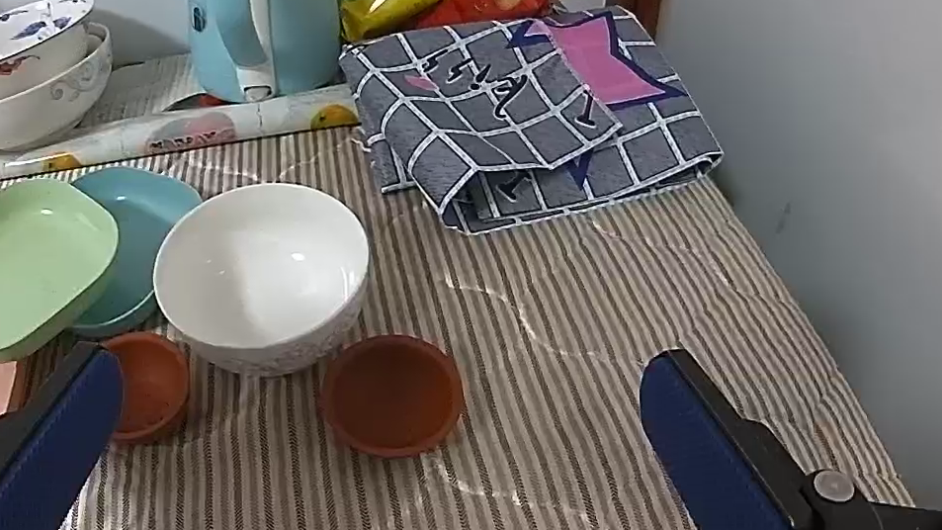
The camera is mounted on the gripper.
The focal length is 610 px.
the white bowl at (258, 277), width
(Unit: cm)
Best guess: 12.0 cm.
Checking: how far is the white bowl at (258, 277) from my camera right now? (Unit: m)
That's 0.371 m.
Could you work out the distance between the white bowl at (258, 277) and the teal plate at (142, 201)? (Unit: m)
Looks like 0.133 m.
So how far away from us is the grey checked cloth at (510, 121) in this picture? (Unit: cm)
45.4 cm or so.
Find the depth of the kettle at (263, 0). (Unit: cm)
The kettle at (263, 0) sits about 47.4 cm away.
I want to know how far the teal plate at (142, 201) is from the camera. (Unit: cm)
I'd estimate 43.8 cm.
